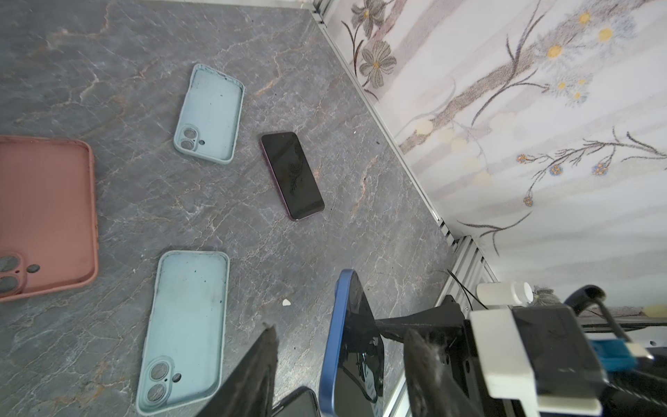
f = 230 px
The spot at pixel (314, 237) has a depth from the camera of 39.6 cm.
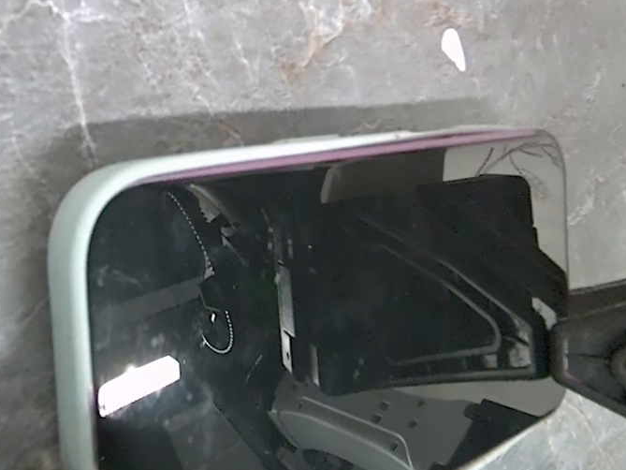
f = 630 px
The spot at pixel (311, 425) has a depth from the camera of 12.8 cm.
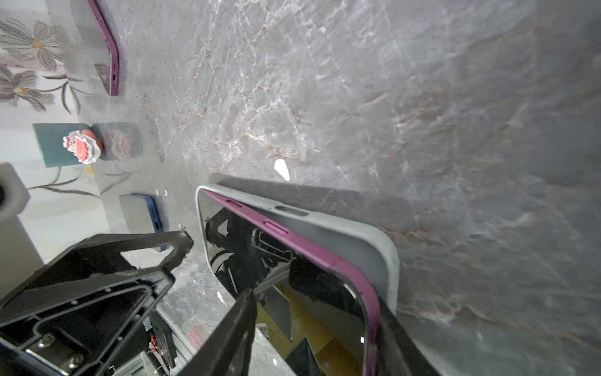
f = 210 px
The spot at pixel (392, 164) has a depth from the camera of 8.1 cm.
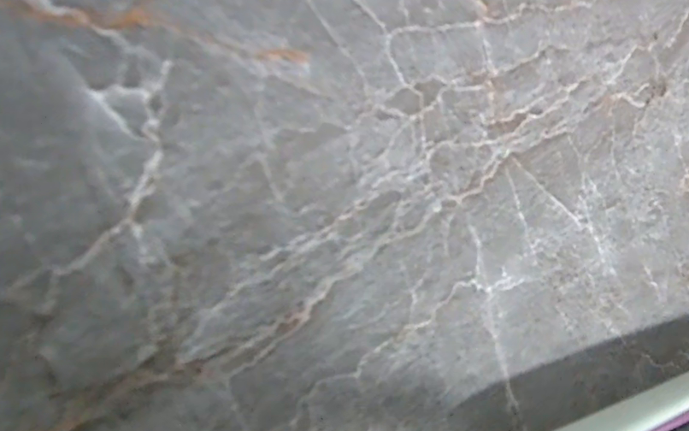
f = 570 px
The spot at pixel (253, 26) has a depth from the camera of 9.2 cm.
